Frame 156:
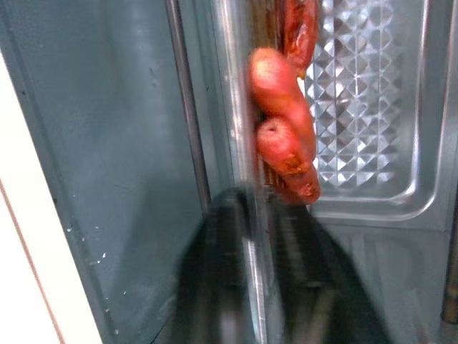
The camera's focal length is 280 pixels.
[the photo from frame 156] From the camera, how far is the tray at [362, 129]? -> about 26.7 cm
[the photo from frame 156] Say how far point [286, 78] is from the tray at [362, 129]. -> about 21.5 cm
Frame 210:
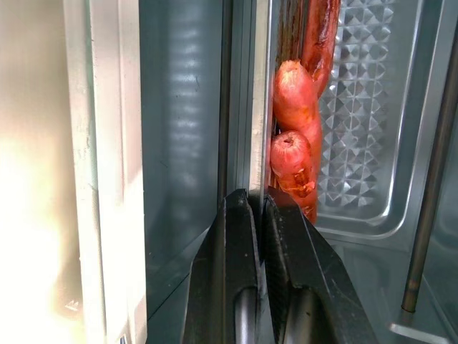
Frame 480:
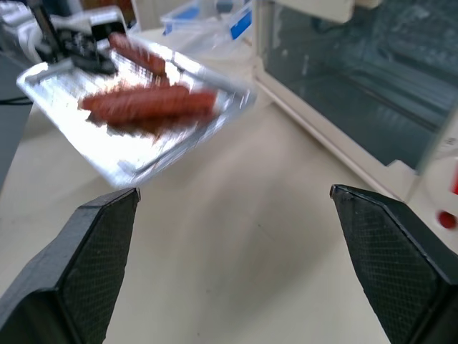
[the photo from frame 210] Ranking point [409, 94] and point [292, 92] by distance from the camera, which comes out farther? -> point [409, 94]
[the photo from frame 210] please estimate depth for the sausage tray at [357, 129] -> about 24.2 cm
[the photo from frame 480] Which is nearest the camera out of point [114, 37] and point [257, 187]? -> point [257, 187]
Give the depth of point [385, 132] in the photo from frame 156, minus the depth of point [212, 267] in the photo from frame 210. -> 19.6 cm
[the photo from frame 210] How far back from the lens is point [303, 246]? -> about 6.5 cm
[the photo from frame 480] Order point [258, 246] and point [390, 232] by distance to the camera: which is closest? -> point [390, 232]
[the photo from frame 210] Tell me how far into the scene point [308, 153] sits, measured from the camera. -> about 9.8 cm
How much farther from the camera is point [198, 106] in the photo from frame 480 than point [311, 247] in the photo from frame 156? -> 18.7 cm
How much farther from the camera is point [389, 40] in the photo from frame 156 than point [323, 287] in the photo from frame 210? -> 18.0 cm
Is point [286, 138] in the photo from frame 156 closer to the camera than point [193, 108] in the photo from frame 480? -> yes
